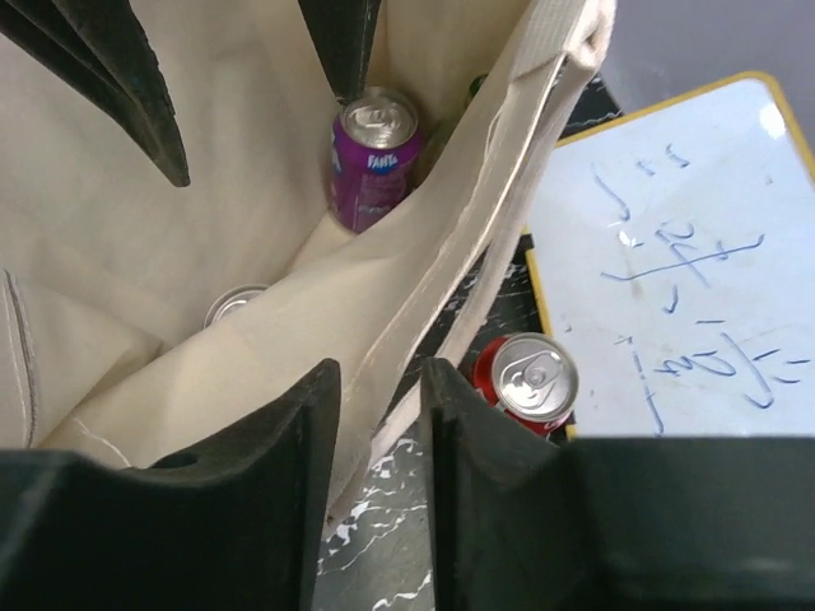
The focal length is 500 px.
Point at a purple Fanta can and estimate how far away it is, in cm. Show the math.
Location: (377, 139)
Endpoints: (333, 160), (414, 160)
Span in the image = 414 - 333 = 81 px
True span ≈ 5.9 cm
Distance = focal length · true span / span in the image = 500 · 5.9 / 81 = 36.4 cm
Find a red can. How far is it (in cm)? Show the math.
Location: (525, 372)
Endpoints: (485, 348), (572, 404)
Span in the image = √((572 - 485)² + (404 - 348)²) = 103 px
True span ≈ 6.0 cm
Distance = focal length · true span / span in the image = 500 · 6.0 / 103 = 29.1 cm
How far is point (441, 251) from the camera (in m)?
0.18
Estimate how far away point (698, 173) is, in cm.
38.4
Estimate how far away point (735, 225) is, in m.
0.36
